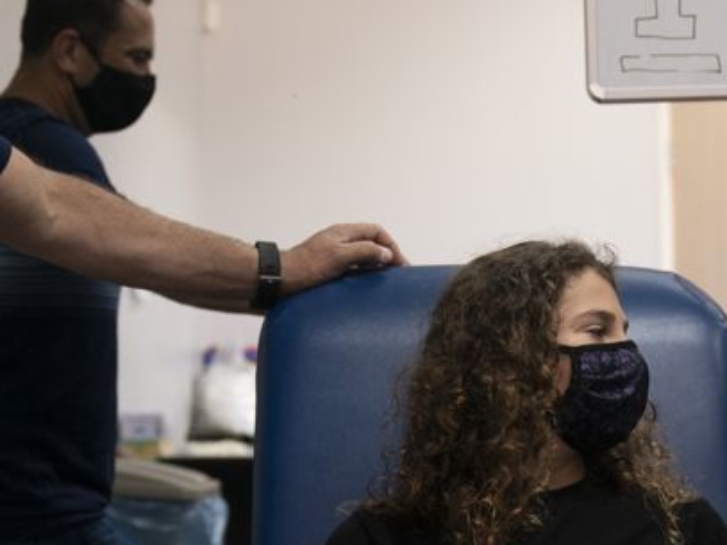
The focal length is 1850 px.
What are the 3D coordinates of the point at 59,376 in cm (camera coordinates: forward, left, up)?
(237, 38, -13)

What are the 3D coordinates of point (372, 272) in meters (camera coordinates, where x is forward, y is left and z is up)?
(1.99, -0.01, 0.00)

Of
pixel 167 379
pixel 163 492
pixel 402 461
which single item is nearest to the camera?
pixel 402 461

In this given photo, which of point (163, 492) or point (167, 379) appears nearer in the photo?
point (163, 492)

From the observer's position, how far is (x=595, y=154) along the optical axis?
5.77 m

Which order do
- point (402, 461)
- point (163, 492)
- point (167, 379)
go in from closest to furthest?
point (402, 461) < point (163, 492) < point (167, 379)

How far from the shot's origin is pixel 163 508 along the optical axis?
3.73 m

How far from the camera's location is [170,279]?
196cm

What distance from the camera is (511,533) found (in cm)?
168

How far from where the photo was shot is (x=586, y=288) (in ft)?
5.76

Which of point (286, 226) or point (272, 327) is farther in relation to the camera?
point (286, 226)

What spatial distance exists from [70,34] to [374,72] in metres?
3.31

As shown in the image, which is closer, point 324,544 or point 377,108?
point 324,544

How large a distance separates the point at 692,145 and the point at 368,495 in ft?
12.9

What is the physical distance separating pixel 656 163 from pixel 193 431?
1.64 metres

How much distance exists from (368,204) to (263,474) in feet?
13.0

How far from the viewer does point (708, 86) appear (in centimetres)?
205

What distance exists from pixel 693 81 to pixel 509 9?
382cm

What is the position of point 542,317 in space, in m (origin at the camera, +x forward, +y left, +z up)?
(1.73, -0.17, -0.04)

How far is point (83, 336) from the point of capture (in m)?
2.40

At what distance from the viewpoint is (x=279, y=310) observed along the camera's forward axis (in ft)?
6.42

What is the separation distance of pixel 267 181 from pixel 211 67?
0.40 meters

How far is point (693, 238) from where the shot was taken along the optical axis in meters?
5.60
